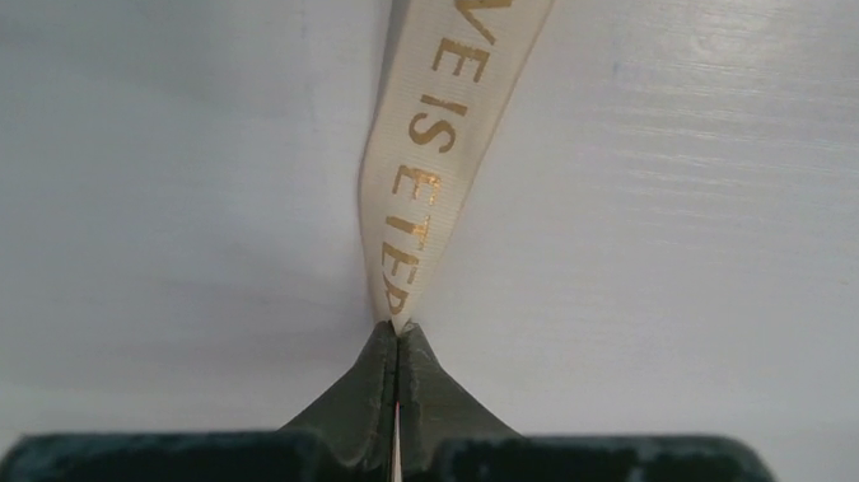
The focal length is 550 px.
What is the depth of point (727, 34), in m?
0.104
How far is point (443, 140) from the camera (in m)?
0.117
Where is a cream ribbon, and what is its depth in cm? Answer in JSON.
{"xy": [479, 8], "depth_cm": 10.2}
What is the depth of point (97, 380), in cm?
16.8
